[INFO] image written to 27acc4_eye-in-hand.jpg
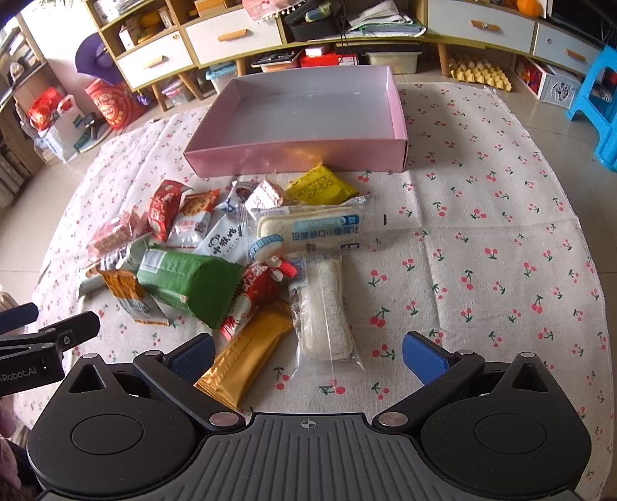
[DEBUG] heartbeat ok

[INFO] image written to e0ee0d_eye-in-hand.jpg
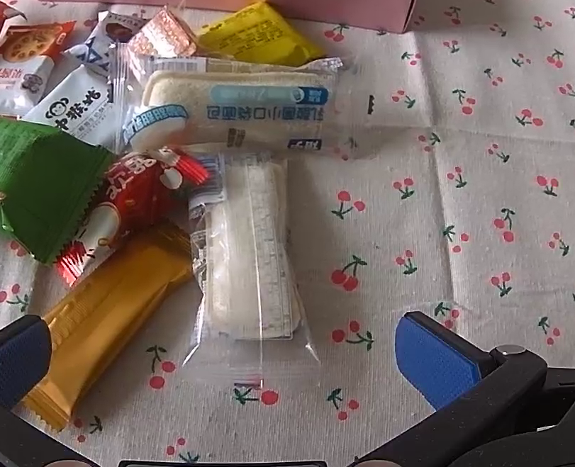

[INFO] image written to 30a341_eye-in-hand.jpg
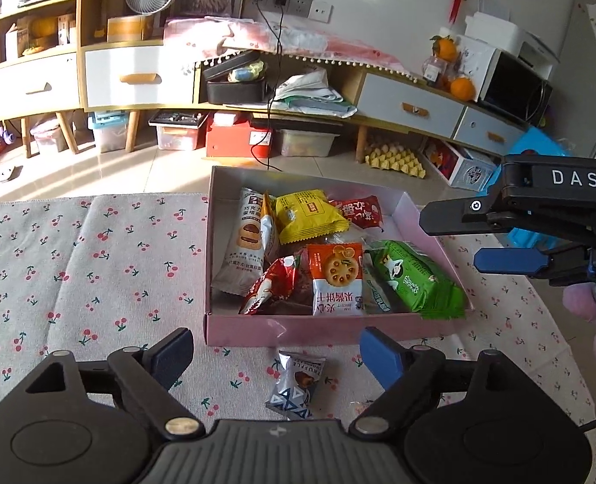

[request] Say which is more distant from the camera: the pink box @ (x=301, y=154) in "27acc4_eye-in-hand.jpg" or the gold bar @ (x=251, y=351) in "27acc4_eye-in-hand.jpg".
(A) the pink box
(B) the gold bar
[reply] (A)
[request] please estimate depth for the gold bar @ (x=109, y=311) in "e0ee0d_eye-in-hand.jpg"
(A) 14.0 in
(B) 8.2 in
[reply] (B)
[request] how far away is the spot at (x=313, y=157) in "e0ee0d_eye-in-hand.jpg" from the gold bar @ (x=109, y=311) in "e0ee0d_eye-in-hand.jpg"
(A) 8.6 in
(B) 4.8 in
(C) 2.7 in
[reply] (B)
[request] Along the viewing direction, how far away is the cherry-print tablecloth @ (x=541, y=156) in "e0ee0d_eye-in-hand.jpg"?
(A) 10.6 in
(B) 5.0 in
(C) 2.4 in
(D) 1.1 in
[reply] (A)
